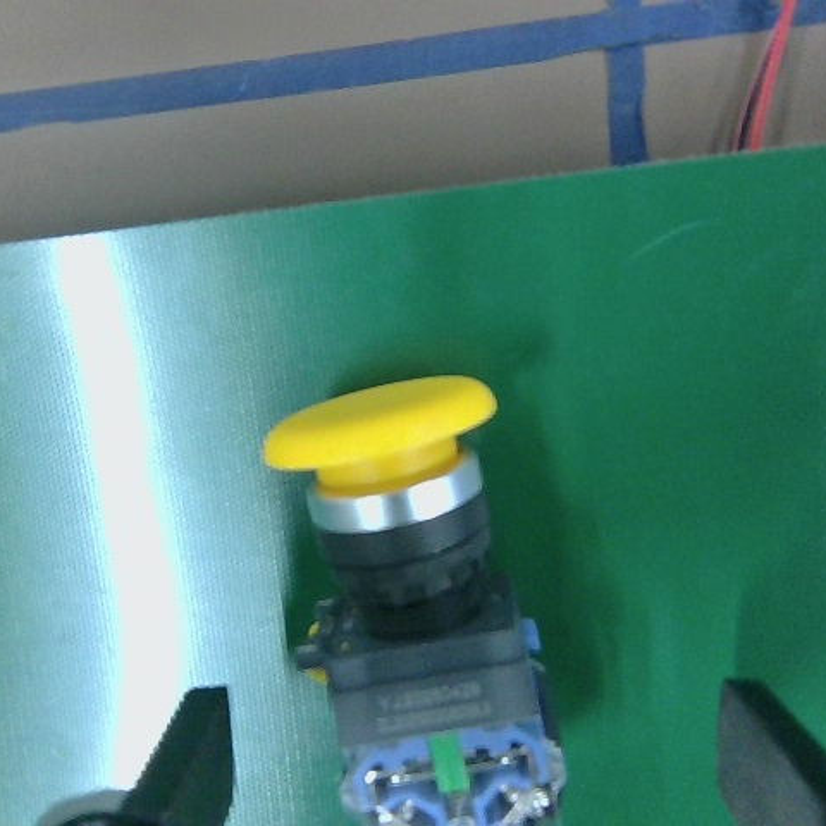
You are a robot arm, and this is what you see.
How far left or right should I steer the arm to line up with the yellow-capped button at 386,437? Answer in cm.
left 1.6 centimetres
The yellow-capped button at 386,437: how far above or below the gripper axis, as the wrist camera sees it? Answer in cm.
up 5.7 centimetres
